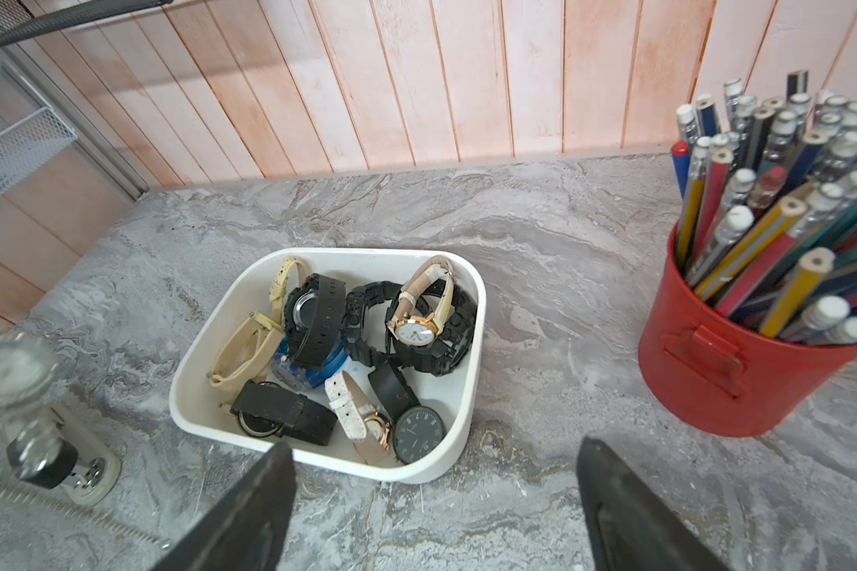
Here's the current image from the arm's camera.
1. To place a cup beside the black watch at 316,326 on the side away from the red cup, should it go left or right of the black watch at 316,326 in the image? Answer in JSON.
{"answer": "left"}
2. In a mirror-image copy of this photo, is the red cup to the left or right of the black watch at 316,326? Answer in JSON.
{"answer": "left"}
